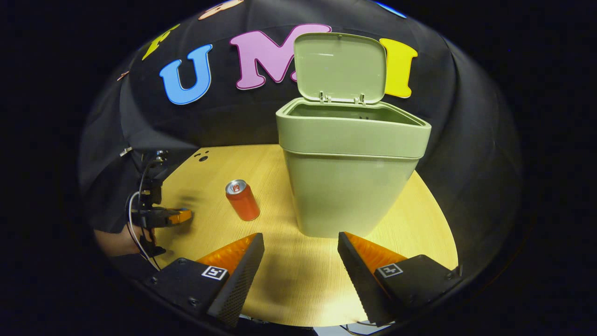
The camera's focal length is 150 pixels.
How far from the camera would you say the open green garbage bin seen at (350, 182) is? No need to be exact.
Estimated at 18cm.

Determine whether the surface at (308, 63) or the surface at (379, 121) is closer to the camera.
It looks like the surface at (379, 121) is nearer.

distance camera the surface at (196, 168)
No need to be exact.
It's roughly 61cm from the lens.

